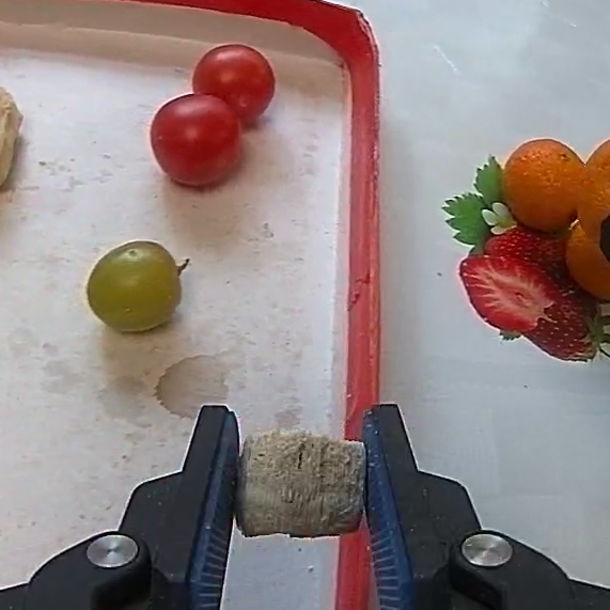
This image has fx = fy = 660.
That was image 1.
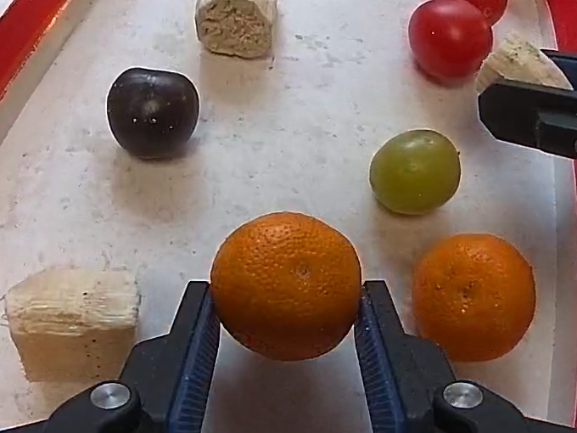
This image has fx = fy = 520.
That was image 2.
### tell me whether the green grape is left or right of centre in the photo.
right

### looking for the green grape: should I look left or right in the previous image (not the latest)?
left

